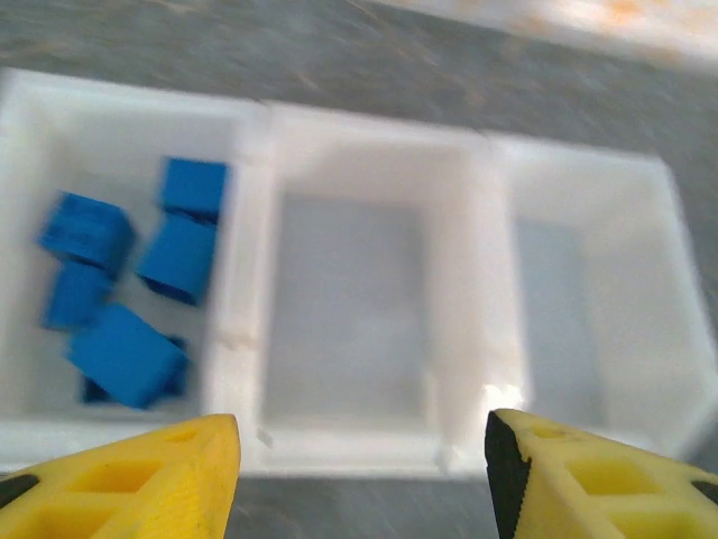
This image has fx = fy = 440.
In this picture, how far from the camera is the blue legos near (80, 294)? (Unit: cm) Roughly is fine. -> 22
how far is the point at (469, 476) from the blue legos near (80, 294) in real life
(Unit: cm) Roughly is fine. -> 24
How far away does the point at (665, 441) sit from the point where this was shot? (Unit: cm) Roughly is fine. -> 24
The point at (469, 476) is how far from the camera? (Unit: cm) Roughly is fine. -> 26
how far the point at (647, 184) from the point at (226, 419)
(Unit: cm) Roughly is fine. -> 28
the depth at the point at (351, 264)? (Unit: cm) Roughly is fine. -> 29
